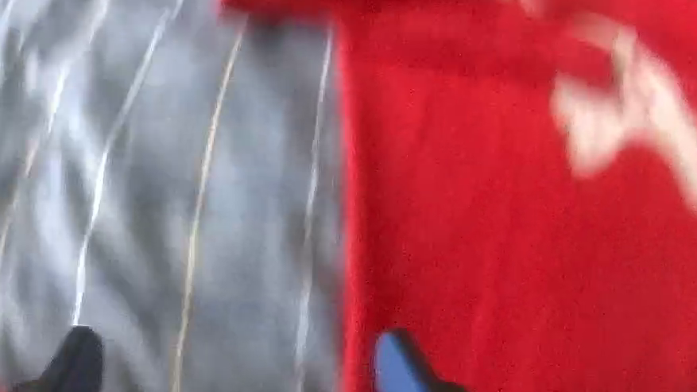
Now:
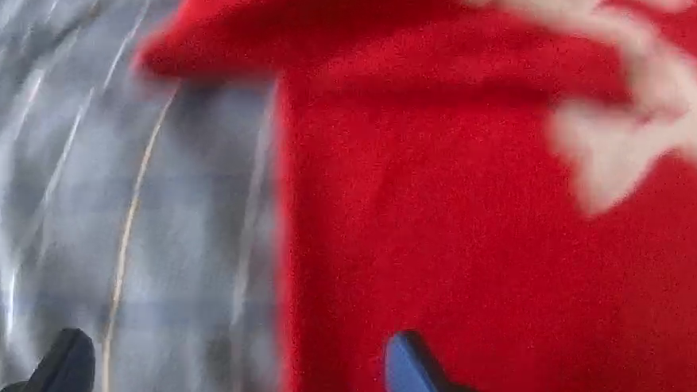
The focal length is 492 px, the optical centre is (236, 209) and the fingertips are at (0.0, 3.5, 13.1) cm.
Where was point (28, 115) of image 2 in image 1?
[100, 29]
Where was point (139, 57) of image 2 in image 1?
out of view
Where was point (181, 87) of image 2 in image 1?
[245, 19]
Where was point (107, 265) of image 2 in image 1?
[194, 162]
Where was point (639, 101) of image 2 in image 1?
[619, 90]
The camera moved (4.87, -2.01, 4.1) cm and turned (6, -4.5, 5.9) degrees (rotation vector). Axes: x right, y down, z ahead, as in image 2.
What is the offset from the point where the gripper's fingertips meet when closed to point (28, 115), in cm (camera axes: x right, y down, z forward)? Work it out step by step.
Match in image 1: (100, 29)
Lens distortion: significant, but it mostly cancels in the depth
With the camera's turn undone = (100, 29) rotated by (-6, 4.5, -5.9) degrees = (130, 100)
Shift in x = 130 - 28 = 102 px
Pixels from centre = 130 - 236 = -106 px
Depth = (focal length * move right - pixels from centre * move ahead) / shift = (492 * 4.87 - (-106) * 4.1) / 102 = (2396.04 - (-434.6)) / 102 = 2830.64 / 102 = 27.8 cm
Right of the camera: about -12.8 cm
Down from the camera: about -5.8 cm
Offset = (right, down, depth) - fingertips = (-12.8, -5.8, 27.8) - (0.0, 3.5, 13.1) = (-12.8, -9.3, 14.7) cm
Would the fingertips close on that exact spot? no
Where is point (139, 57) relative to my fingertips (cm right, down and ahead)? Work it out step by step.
Match in image 1: out of view, so can't triangulate
Depth by eye: about 22.9 cm
Right of the camera: about -4.7 cm
Down from the camera: about -7.4 cm
Offset = (right, down, depth) - fingertips = (-4.7, -7.4, 22.9) - (0.0, 3.5, 13.1) = (-4.7, -10.9, 9.8) cm
Would the fingertips close on that exact spot? no
